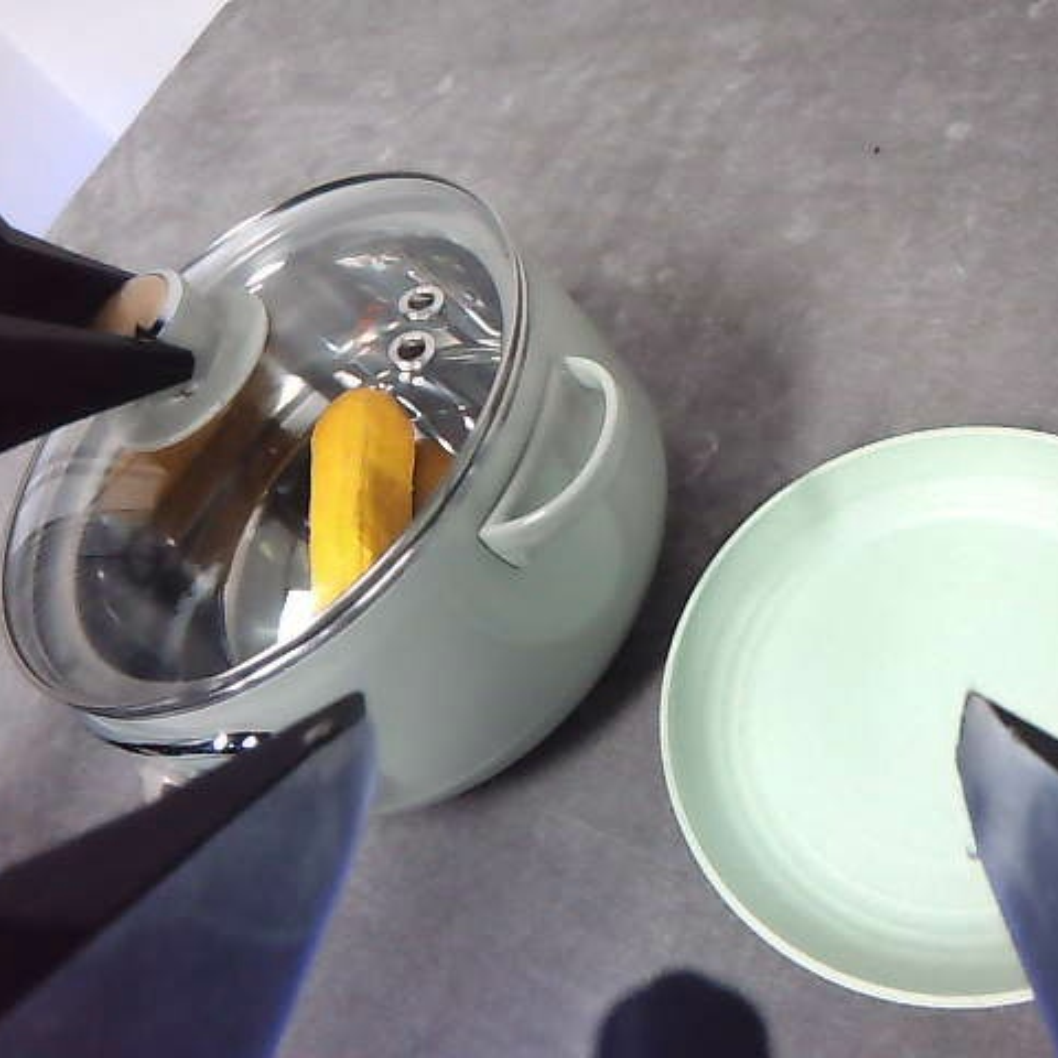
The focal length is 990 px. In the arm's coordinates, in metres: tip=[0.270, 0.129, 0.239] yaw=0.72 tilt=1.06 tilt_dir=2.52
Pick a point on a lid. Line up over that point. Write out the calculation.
Lid: at (157, 594)
Where the gripper would land: (926, 1015)
Gap right in the picture ≈ -0.288 m
Gap up in the picture ≈ 0.169 m
Picture right, in the arm's axes = (cos(yaw), sin(yaw)) = (cos(0.72), sin(0.72)) = (0.752, 0.659)
Picture up, in the arm's axes = (-sin(yaw), cos(yaw)) = (-0.659, 0.752)
Move = gap right × picture right + gap up × picture up = -0.288 × (0.752, 0.659) + 0.169 × (-0.659, 0.752) = (-0.328, -0.063) m
Target = tip + move = (0.270, 0.129) + (-0.328, -0.063) = (-0.058, 0.066) m
Distance to move = √((-0.328)² + (-0.063)²) = 0.334 m
Lined up to begin with (within 0.02 m)? 0.334 ≥ 0.02, so no
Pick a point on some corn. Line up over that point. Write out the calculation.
Corn: at (364, 439)
Where the gripper would land: (926, 1015)
Gap right in the picture ≈ -0.199 m
Gap up in the picture ≈ 0.229 m
Picture right, in the arm's axes = (cos(yaw), sin(yaw)) = (cos(0.72), sin(0.72)) = (0.752, 0.659)
Picture up, in the arm's axes = (-sin(yaw), cos(yaw)) = (-0.659, 0.752)
Move = gap right × picture right + gap up × picture up = -0.199 × (0.752, 0.659) + 0.229 × (-0.659, 0.752) = (-0.301, 0.041) m
Target = tip + move = (0.270, 0.129) + (-0.301, 0.041) = (-0.031, 0.170) m
Distance to move = √((-0.301)² + 0.041²) = 0.304 m
Lined up to begin with (within 0.02 m)? 0.304 ≥ 0.02, so no
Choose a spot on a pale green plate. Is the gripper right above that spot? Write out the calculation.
Pale green plate: at (1010, 563)
Where the gripper would land: (926, 1015)
Gap right in the picture ≈ 0.051 m
Gap up in the picture ≈ 0.147 m
Picture right, in the arm's axes = (cos(yaw), sin(yaw)) = (cos(0.72), sin(0.72)) = (0.752, 0.659)
Picture up, in the arm's axes = (-sin(yaw), cos(yaw)) = (-0.659, 0.752)
Move = gap right × picture right + gap up × picture up = 0.051 × (0.752, 0.659) + 0.147 × (-0.659, 0.752) = (-0.059, 0.144) m
Target = tip + move = (0.270, 0.129) + (-0.059, 0.144) = (0.211, 0.273) m
Distance to move = √((-0.059)² + 0.144²) = 0.156 m
Lined up (within 0.02 m)? 0.156 ≥ 0.02, so no
